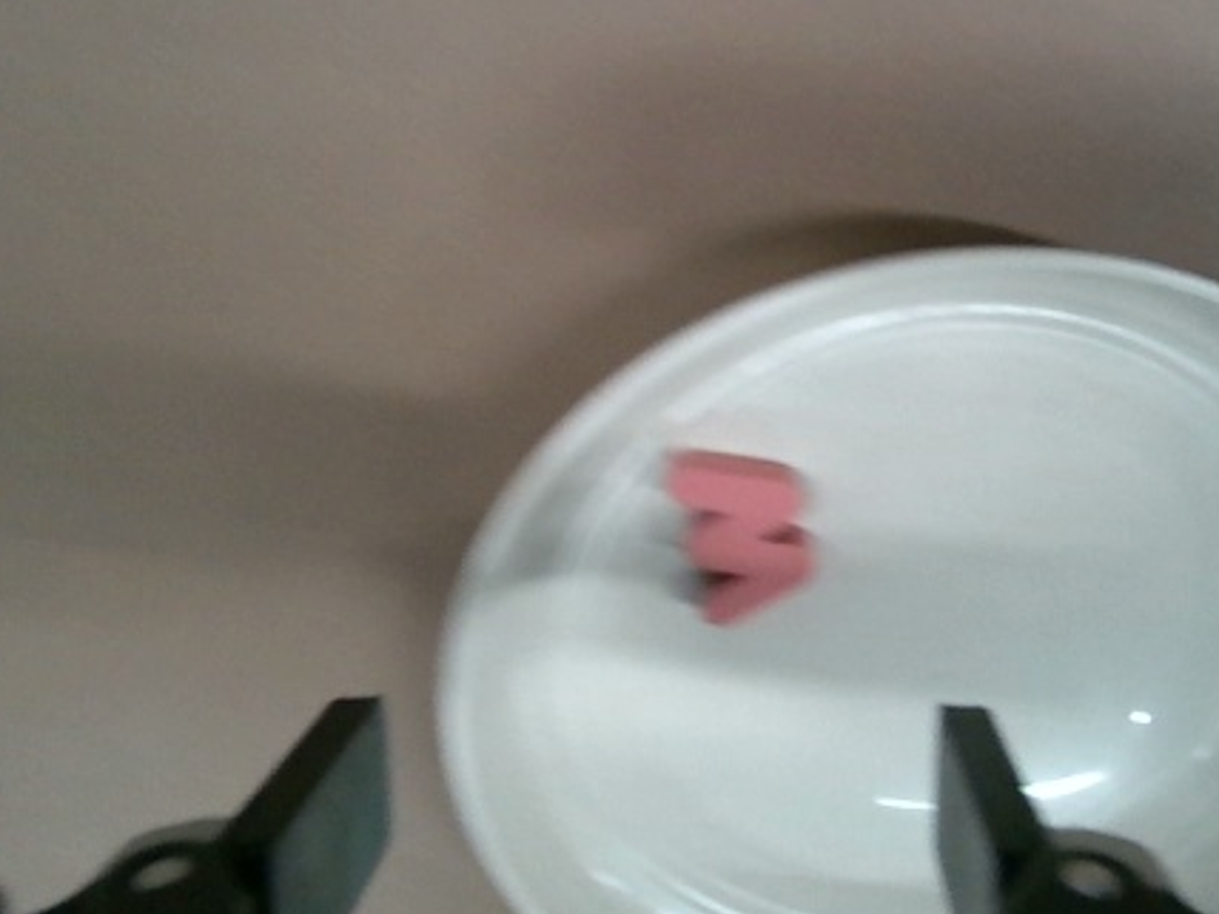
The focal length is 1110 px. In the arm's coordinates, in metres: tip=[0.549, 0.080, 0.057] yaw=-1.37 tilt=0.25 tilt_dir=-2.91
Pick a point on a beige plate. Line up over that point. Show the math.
Beige plate: at (1189, 485)
Where the gripper would land: (680, 551)
Gap right in the image ≈ 0.098 m
Gap up in the image ≈ 0.012 m
Image right, in the arm's axes = (cos(yaw), sin(yaw)) = (cos(-1.37), sin(-1.37)) = (0.199, -0.980)
Image up, in the arm's axes = (-sin(yaw), cos(yaw)) = (0.980, 0.199)
Move = gap right × image right + gap up × image up = 0.098 × (0.199, -0.980) + 0.012 × (0.980, 0.199) = (0.031, -0.094) m
New position = tip + move = (0.549, 0.080) + (0.031, -0.094) = (0.580, -0.014) m
Length of the move = √(0.031² + (-0.094)²) = 0.099 m
Lined up before moving (within 0.02 m)? 0.099 ≥ 0.02, so no
